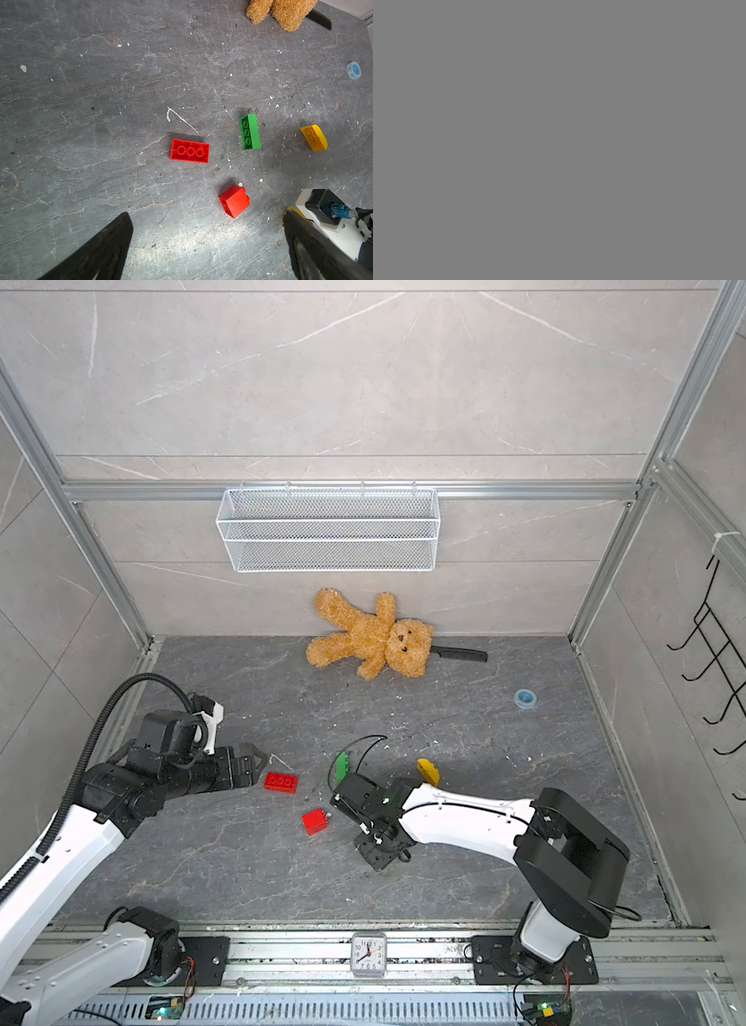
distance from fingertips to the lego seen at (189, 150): 0.176 m
